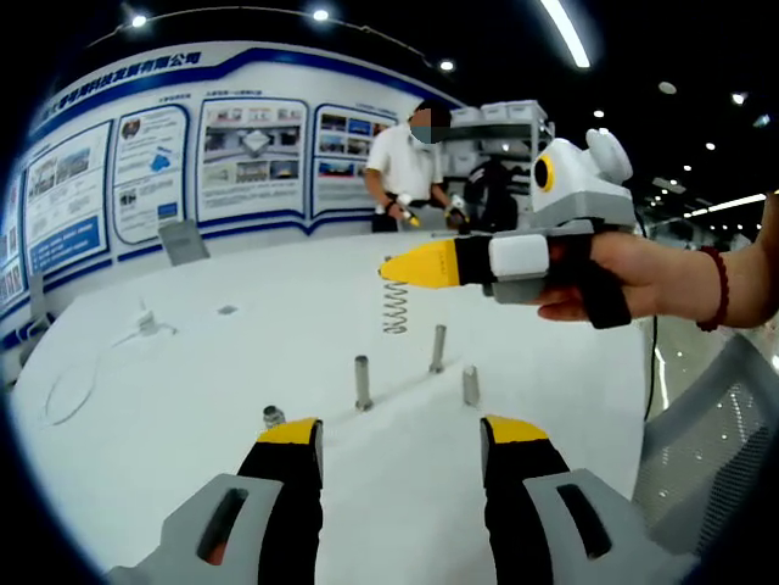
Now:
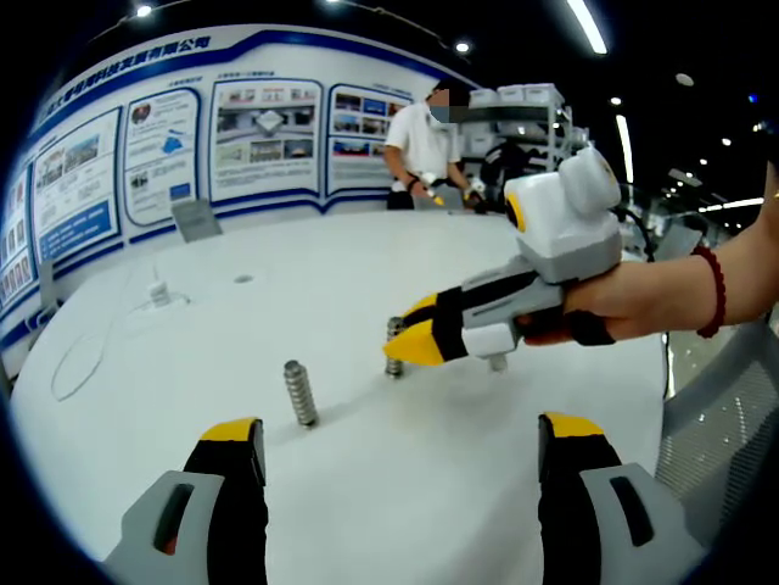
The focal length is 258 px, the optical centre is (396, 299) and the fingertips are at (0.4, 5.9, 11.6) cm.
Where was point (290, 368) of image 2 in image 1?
[268, 413]
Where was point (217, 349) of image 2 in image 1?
[203, 382]
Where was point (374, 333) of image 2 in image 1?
[347, 367]
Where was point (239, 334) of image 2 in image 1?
[224, 368]
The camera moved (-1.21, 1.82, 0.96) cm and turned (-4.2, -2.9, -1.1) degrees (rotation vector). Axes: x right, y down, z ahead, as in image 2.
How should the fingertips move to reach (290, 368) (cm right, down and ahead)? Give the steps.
In image 1: (268, 413)
Lens distortion: too large to triangulate
Depth by eye: about 14.6 cm
Right of the camera: about -6.6 cm
Down from the camera: about 4.3 cm
Offset = (right, down, depth) - fingertips = (-6.6, 4.3, 14.6) - (0.4, 5.9, 11.6) = (-7.0, -1.6, 3.0) cm
Is that point where the fingertips would close? no
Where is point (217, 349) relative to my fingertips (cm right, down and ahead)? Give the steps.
In image 1: (203, 382)
Lens distortion: too large to triangulate
Depth by eye: about 23.6 cm
Right of the camera: about -20.2 cm
Down from the camera: about 5.6 cm
Offset = (right, down, depth) - fingertips = (-20.2, 5.6, 23.6) - (0.4, 5.9, 11.6) = (-20.6, -0.3, 12.0) cm
Is that point where the fingertips would close? no
